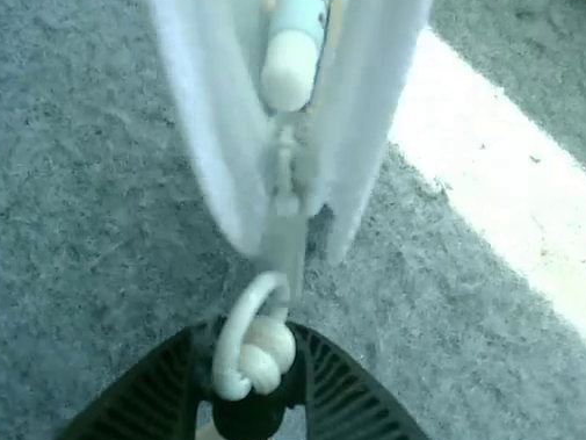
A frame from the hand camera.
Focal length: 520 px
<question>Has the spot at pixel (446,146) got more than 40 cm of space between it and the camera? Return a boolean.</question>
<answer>false</answer>
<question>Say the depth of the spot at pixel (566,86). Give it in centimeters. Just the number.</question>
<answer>30.0</answer>
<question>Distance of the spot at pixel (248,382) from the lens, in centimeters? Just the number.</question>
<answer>11.0</answer>
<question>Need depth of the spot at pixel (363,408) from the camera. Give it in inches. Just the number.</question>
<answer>3.7</answer>
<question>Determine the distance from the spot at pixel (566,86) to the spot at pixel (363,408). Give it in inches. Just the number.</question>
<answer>10.7</answer>
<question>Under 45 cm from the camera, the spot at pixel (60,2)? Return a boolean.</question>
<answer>true</answer>
